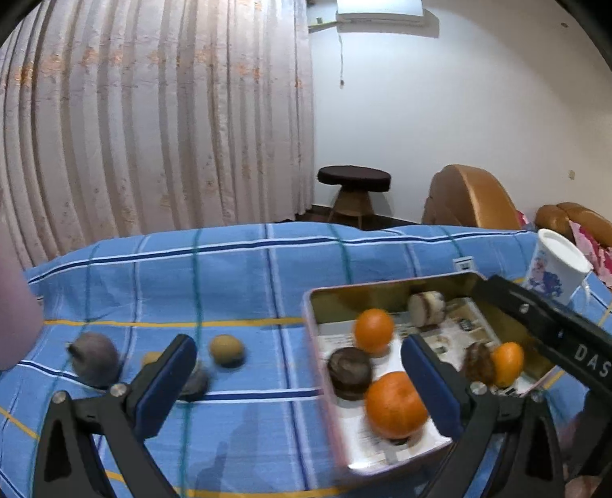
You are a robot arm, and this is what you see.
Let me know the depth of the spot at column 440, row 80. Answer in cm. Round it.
The depth is 164 centimeters.

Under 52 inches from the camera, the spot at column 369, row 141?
No.

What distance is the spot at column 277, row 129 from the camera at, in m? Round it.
About 1.77 meters from the camera.

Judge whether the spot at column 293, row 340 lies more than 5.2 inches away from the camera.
Yes.

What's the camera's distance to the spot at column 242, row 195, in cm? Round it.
Approximately 153 centimeters.

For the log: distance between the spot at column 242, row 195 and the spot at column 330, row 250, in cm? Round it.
About 139 centimeters apart.

